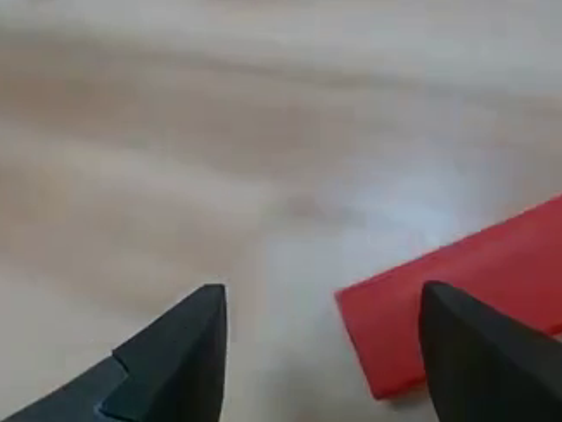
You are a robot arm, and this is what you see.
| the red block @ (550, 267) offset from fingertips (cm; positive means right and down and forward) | (5.0, -0.3, 1.2) |
